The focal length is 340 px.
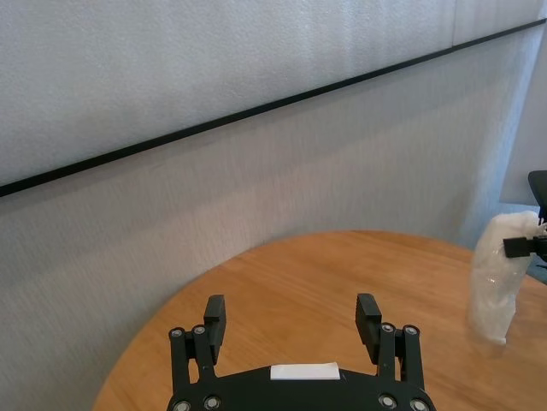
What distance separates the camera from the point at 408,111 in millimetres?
747

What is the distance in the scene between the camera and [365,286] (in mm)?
489

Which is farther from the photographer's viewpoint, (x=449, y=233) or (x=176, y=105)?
(x=449, y=233)

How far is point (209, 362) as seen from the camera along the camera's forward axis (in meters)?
0.125

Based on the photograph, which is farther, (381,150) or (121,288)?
(381,150)

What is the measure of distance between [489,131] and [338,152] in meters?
0.622

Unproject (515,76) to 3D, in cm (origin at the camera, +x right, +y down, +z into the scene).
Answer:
(71.5, -38.4, 96.5)

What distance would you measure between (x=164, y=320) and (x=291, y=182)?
0.319 m

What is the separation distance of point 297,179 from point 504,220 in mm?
354

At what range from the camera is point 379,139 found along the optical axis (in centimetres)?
72.5

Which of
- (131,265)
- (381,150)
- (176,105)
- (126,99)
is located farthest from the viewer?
(381,150)

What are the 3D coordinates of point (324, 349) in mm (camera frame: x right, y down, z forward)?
(67, 171, 408)

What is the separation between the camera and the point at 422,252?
532 mm

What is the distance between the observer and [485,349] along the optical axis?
1.223 feet

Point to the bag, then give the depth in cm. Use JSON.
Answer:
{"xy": [498, 279], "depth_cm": 33.1}

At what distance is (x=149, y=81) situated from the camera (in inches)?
16.37

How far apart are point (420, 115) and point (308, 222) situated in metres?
0.376

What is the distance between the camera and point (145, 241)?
502 mm
